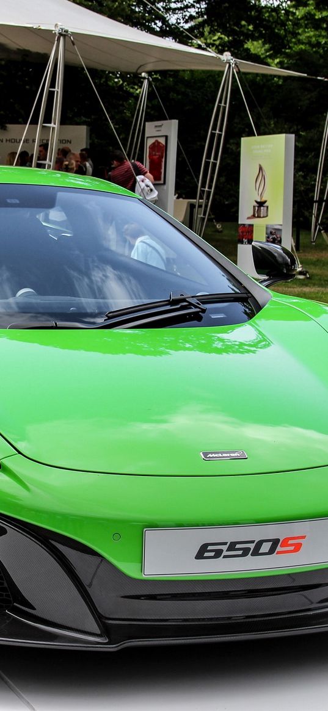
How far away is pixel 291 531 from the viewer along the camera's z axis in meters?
2.04

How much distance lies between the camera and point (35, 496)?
6.50 ft

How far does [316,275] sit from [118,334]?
36.3 feet

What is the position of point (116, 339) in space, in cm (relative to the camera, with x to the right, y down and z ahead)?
(-14, -5, 272)

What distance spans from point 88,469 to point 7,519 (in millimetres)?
215

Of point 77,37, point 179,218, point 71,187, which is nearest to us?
point 71,187

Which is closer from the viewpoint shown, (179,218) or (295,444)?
(295,444)

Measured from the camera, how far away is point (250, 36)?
2422cm

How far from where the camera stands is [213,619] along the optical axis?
202 cm

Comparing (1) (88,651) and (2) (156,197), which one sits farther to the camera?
(2) (156,197)

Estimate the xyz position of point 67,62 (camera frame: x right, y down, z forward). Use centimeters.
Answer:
(-192, -582, 1777)

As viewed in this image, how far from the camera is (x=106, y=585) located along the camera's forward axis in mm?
1979

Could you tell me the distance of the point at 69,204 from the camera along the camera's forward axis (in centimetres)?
347

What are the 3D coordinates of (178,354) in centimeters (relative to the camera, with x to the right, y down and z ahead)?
(4, 0, 265)

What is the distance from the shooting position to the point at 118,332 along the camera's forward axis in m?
2.79

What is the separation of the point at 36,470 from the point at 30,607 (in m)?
0.30

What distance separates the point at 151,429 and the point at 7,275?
1082mm

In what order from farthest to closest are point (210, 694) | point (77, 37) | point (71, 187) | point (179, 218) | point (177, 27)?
1. point (177, 27)
2. point (179, 218)
3. point (77, 37)
4. point (71, 187)
5. point (210, 694)

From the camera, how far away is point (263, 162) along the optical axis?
12.6 metres

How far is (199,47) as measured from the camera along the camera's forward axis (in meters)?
24.4

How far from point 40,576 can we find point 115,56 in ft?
49.3

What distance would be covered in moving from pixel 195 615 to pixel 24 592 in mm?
385

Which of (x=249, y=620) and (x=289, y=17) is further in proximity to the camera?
(x=289, y=17)
